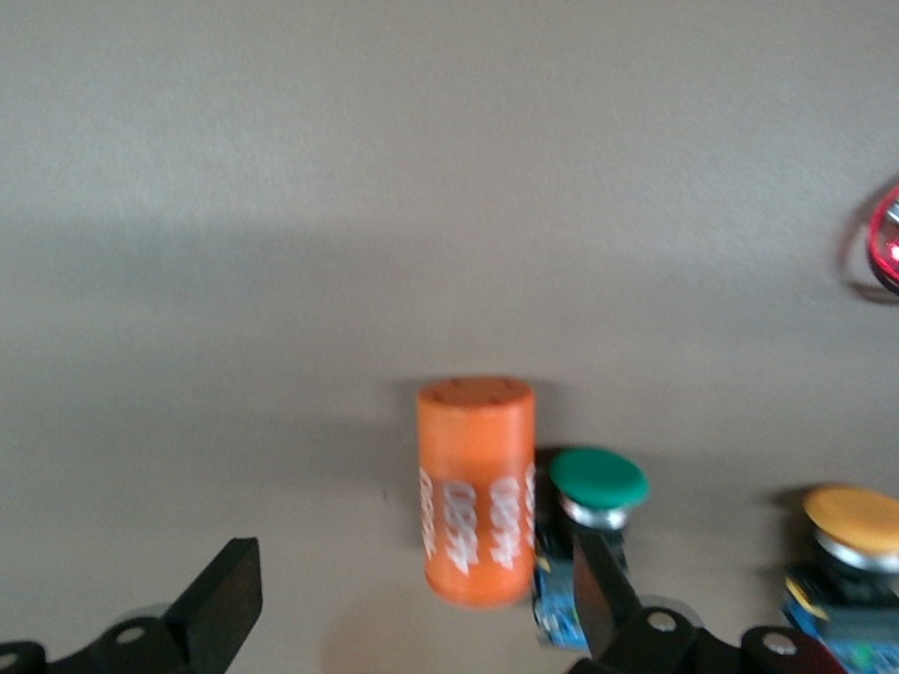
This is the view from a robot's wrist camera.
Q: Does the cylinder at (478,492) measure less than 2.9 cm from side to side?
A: No.
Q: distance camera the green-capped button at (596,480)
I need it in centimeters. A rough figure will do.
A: ~21 cm.
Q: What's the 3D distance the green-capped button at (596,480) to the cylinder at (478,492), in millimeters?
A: ~49 mm.
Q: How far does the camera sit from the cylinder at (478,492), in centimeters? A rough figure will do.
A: ~20 cm.
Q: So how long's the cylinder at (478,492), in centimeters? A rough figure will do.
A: ~9 cm.
